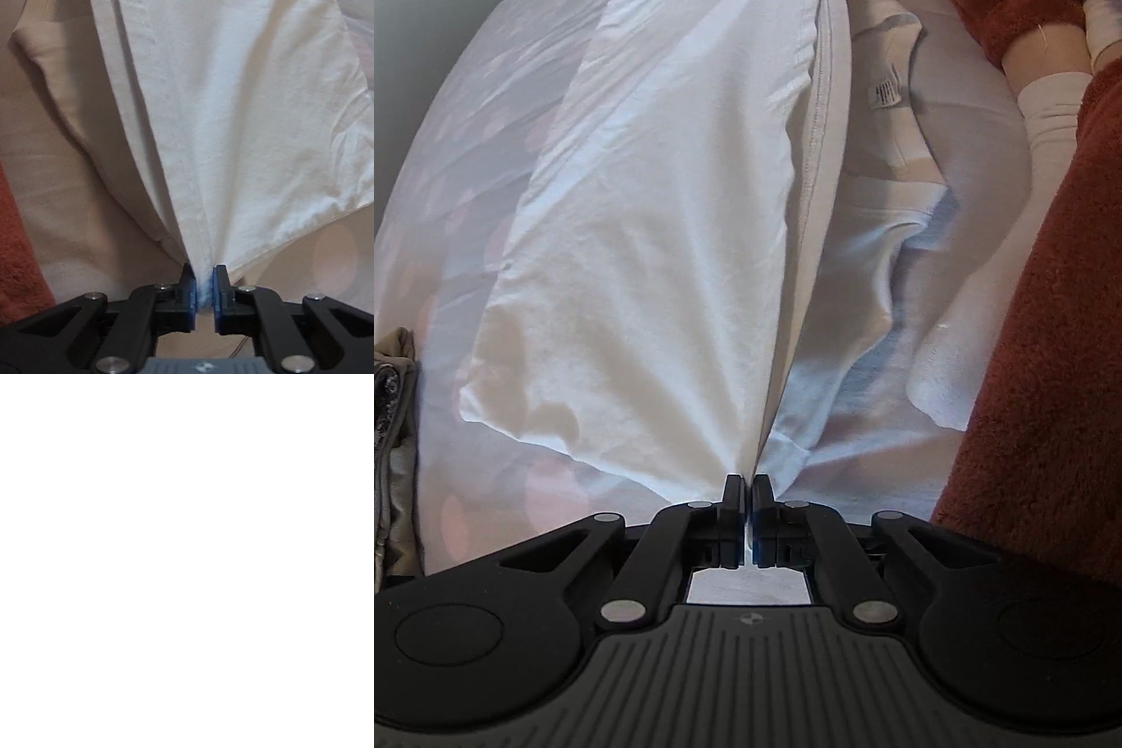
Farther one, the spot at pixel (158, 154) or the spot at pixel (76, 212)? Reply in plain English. Between the spot at pixel (76, 212) and the spot at pixel (158, 154), the one that lies farther from the camera is the spot at pixel (76, 212).
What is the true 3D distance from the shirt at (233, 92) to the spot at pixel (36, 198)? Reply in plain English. A string stretched from the shirt at (233, 92) to the spot at pixel (36, 198) would measure 137 millimeters.
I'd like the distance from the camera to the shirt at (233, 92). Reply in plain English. The distance from the camera to the shirt at (233, 92) is 197 millimeters.
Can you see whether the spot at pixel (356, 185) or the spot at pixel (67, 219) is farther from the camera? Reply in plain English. Between the spot at pixel (356, 185) and the spot at pixel (67, 219), the more distant from the lens is the spot at pixel (356, 185).
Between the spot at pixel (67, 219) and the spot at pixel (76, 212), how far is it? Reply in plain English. Between the spot at pixel (76, 212) and the spot at pixel (67, 219), the distance is 7 millimeters.
